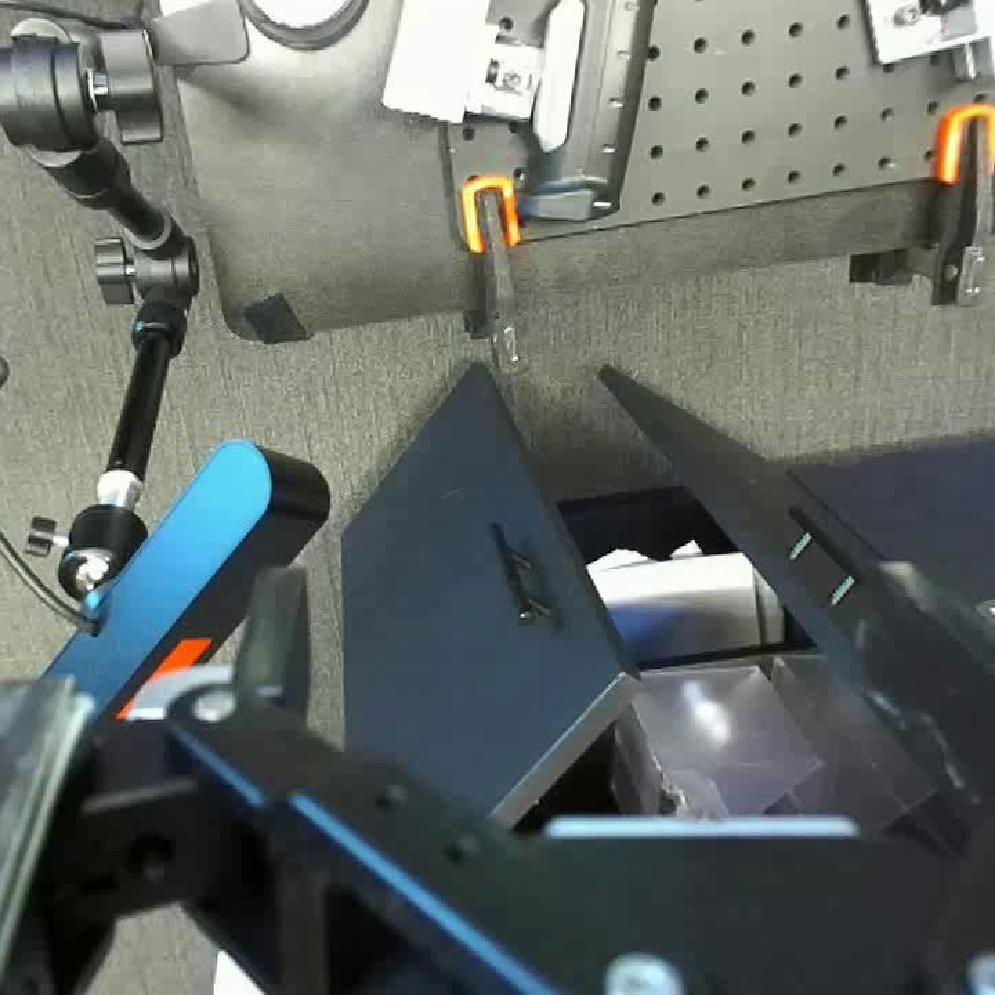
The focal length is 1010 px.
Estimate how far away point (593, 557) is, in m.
1.427
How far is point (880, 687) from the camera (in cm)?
15.7
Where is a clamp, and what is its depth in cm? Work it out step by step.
Pixel: (491, 198)
Edges: (486, 175), (503, 372)
Apparent size = √((503 − 486)² + (372 − 175)²) = 198 px
Actual size ≈ 11.0 cm
Distance from the camera = focal length × actual size / apparent size = 1010 × 11.0 / 198 = 56.1 cm
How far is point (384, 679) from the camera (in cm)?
104.3
